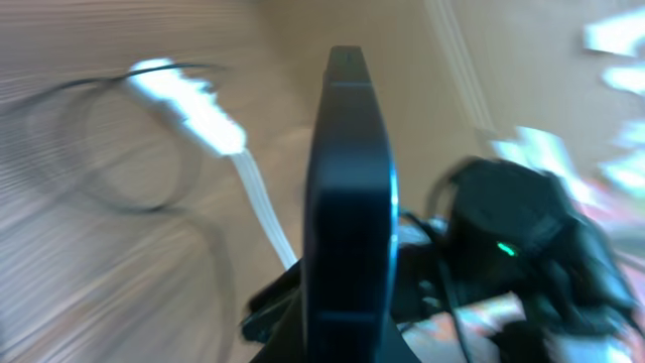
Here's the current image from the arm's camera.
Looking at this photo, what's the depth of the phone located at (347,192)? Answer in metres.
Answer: I'd say 0.05 m.
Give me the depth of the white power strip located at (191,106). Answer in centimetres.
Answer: Roughly 53 cm.
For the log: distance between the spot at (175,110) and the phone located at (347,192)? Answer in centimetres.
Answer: roughly 56 cm
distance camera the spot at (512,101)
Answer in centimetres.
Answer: About 82 cm.
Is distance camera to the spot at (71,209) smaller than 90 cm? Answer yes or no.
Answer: yes
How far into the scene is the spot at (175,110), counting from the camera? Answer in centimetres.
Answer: It's 54 cm away.
